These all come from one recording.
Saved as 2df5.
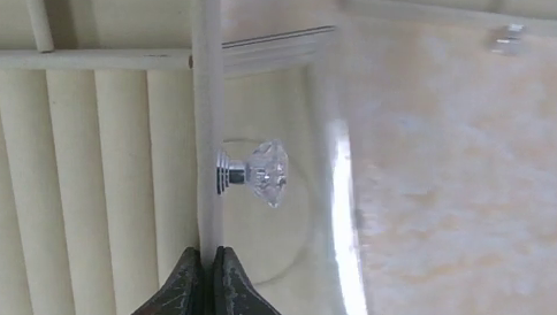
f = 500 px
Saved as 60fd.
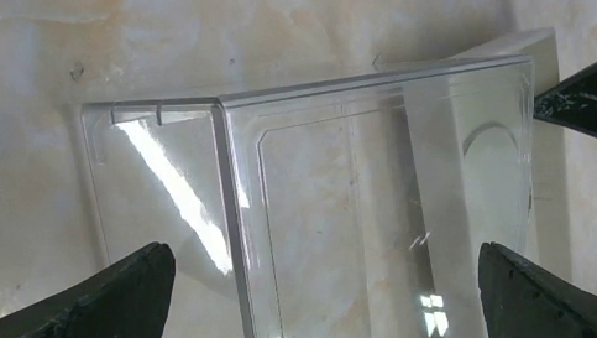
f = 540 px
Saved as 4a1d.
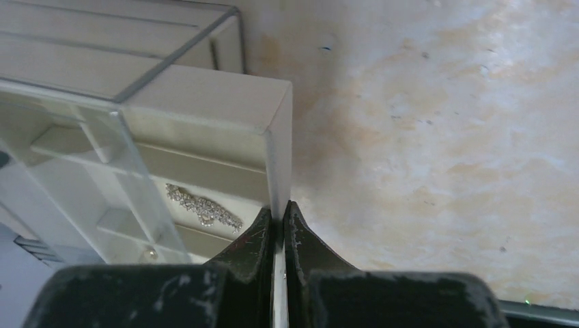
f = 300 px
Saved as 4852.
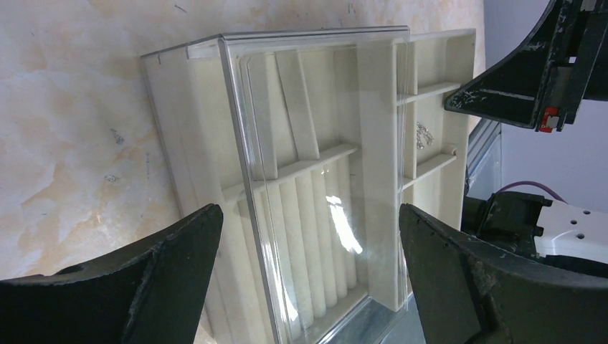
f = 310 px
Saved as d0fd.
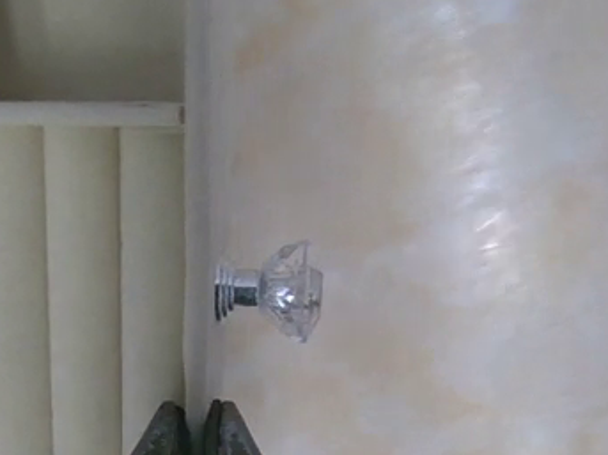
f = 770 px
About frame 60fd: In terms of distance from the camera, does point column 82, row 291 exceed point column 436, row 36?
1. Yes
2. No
2
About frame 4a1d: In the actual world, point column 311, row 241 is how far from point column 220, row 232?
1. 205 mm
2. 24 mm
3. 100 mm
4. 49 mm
3
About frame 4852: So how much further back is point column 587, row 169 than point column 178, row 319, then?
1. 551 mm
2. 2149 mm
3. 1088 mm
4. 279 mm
1
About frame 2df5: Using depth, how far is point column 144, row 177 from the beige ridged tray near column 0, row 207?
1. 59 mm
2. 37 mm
1
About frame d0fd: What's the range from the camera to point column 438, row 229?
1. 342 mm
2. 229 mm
2
